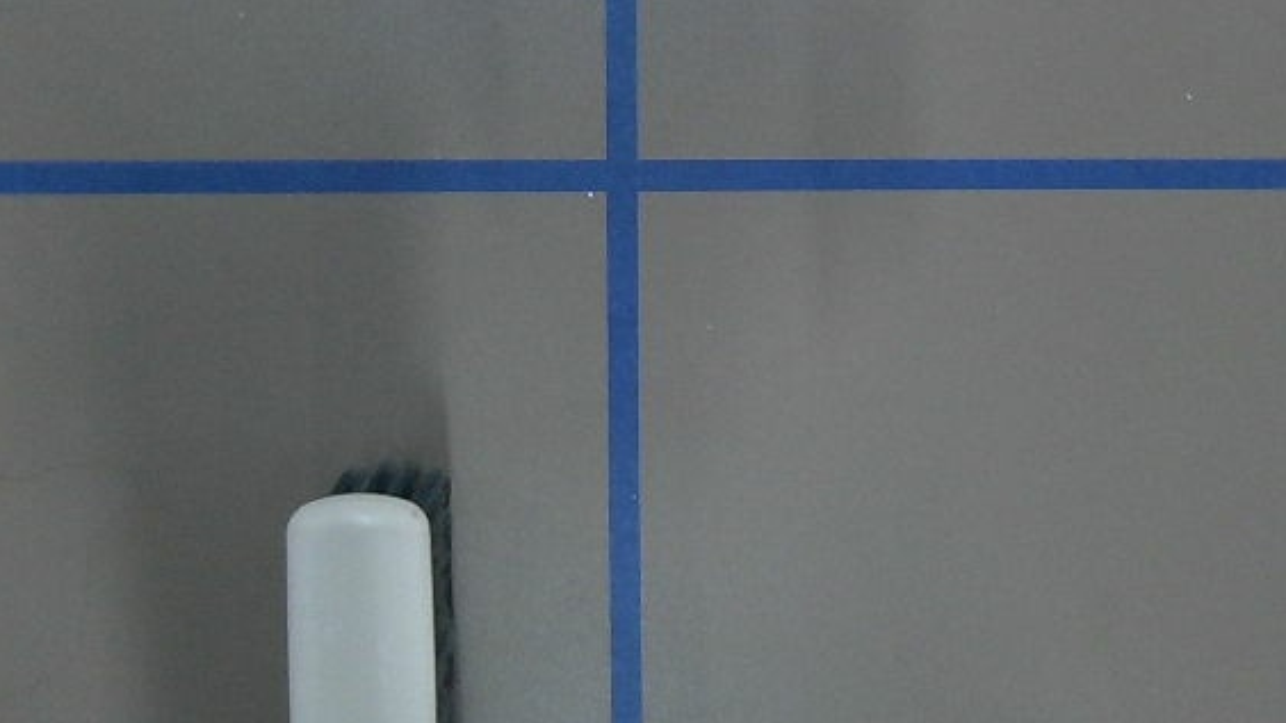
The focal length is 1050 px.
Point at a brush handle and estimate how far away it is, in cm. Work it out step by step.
Position in the image: (359, 548)
Opposite edges: (290, 702), (433, 699)
Apparent size = √((433 - 290)² + (702 - 699)²) = 143 px
Actual size ≈ 3.7 cm
Depth = focal length · actual size / apparent size = 1050 · 3.7 / 143 = 27.2 cm
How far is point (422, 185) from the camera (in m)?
0.329
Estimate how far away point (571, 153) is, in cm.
33.1
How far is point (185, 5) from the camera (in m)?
0.321
